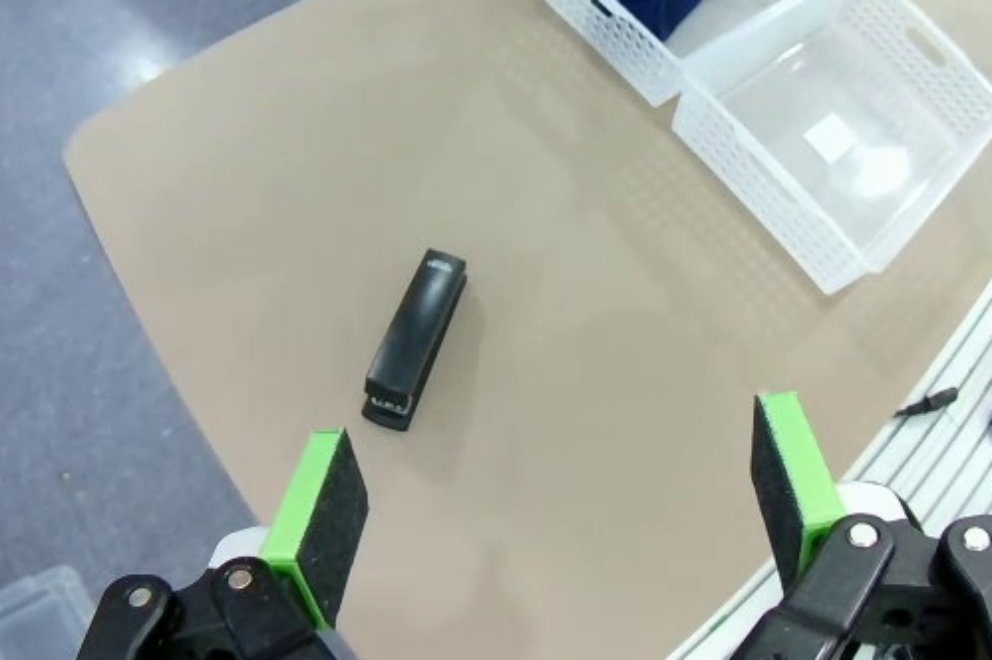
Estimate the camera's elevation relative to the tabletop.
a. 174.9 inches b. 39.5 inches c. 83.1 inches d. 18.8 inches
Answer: d
